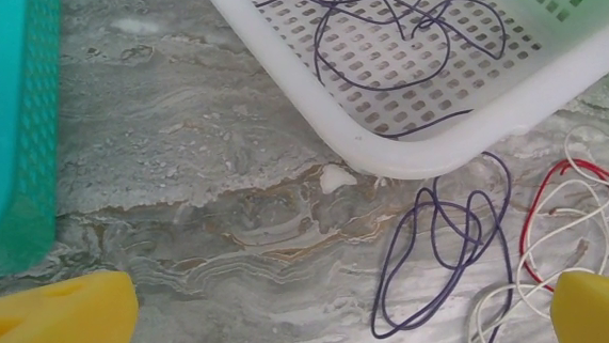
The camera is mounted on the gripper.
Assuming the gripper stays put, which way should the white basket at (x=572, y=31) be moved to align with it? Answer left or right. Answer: left
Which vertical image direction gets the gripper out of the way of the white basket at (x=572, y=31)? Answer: down
